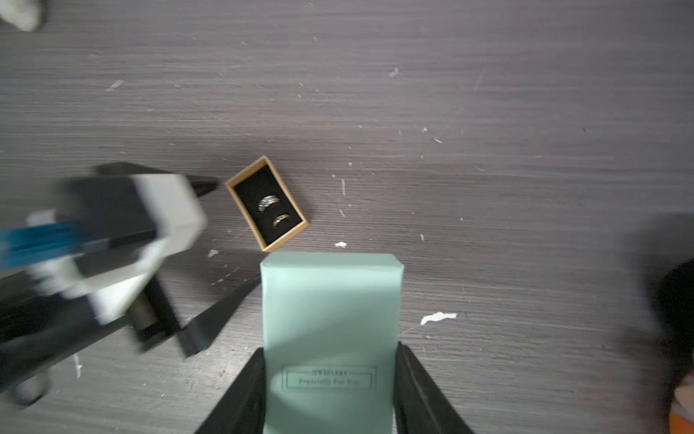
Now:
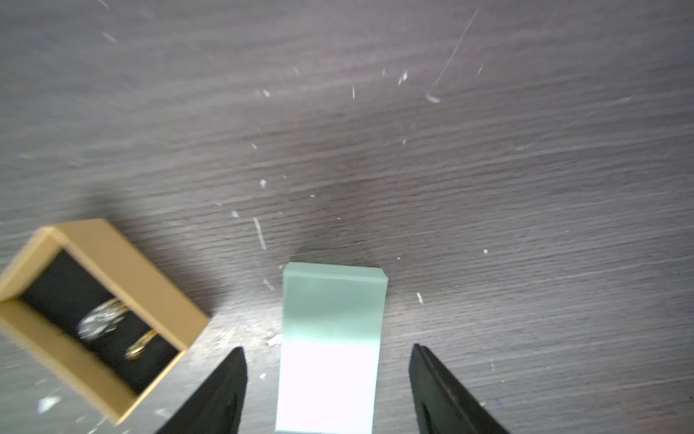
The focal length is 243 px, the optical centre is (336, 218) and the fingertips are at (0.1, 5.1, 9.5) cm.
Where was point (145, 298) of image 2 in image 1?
[292, 197]
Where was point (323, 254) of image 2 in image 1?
[373, 203]
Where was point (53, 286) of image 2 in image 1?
[248, 185]
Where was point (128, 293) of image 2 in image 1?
[287, 192]
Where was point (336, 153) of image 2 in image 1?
[388, 156]
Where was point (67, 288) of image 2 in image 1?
[256, 186]
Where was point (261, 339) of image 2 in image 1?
[331, 241]
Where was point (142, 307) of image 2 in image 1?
[291, 199]
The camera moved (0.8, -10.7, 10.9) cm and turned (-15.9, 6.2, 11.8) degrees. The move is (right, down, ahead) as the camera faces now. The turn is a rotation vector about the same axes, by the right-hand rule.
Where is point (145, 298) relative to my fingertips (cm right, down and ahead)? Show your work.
Match in image 1: (292, 197)
Lens distortion: small
With the camera's turn undone = (292, 197) rotated by (15.9, -6.2, -11.8) degrees = (250, 138)
Disparity in y = 138 − 298 = -160 px
Pixels from centre = 138 − 218 = -80 px
Depth = (focal length × move down − pixels from centre × move ahead) / disparity = (243 × (-10.7) − (-80) × 10.9) / (-160) = (-2600.1 − (-872)) / (-160) = -1728.1 / (-160) = 10.8 cm
Right of the camera ≈ -8.5 cm
Down from the camera ≈ 3.3 cm
From the fingertips = (right, down, depth) − fingertips = (-8.5, 3.3, 10.8) − (0.1, 5.1, 9.5) = (-8.6, -1.8, 1.3) cm
Between the fingers? no
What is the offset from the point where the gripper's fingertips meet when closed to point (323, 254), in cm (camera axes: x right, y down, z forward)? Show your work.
Match in image 1: (373, 203)
Lens distortion: small
With the camera's turn undone = (373, 203) rotated by (15.9, -6.2, -11.8) degrees = (337, 128)
Disparity in y = 128 − 254 = -126 px
Pixels from centre = 128 − 218 = -90 px
Depth = (focal length × move down − pixels from centre × move ahead) / disparity = (243 × (-10.7) − (-90) × 10.9) / (-126) = (-2600.1 − (-981)) / (-126) = -1619.1 / (-126) = 12.8 cm
Right of the camera ≈ -0.7 cm
Down from the camera ≈ 1.7 cm
From the fingertips = (right, down, depth) − fingertips = (-0.7, 1.7, 12.8) − (0.1, 5.1, 9.5) = (-0.8, -3.4, 3.3) cm
Between the fingers? no
